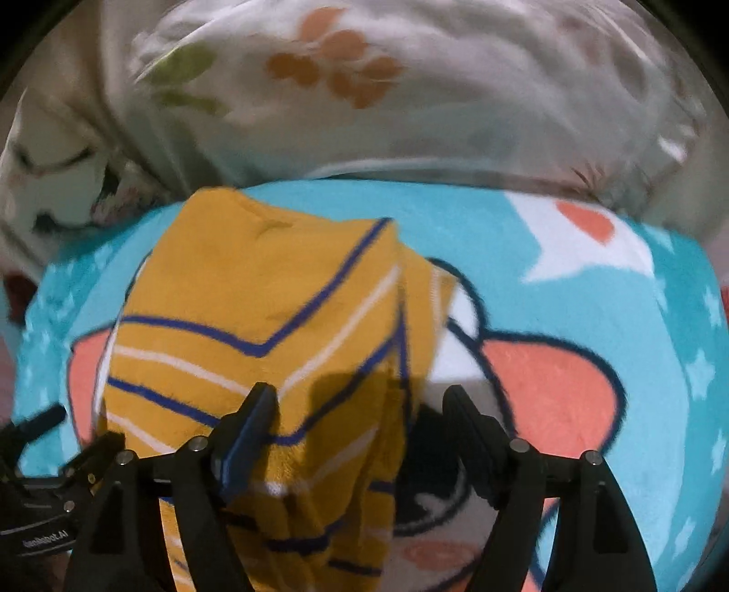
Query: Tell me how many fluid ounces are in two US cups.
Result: 16 fluid ounces
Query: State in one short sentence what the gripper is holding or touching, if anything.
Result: The gripper's fingers are open, with the left one over the yellow striped cloth, and no firm grip is visible.
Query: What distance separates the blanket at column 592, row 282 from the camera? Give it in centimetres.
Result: 14.7 cm
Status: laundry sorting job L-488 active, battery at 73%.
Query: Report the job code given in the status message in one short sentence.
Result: The job code is L-488.
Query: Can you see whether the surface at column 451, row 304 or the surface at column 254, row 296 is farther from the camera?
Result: the surface at column 451, row 304
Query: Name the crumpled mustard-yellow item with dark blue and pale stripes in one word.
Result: Cloth
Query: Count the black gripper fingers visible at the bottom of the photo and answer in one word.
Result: Two
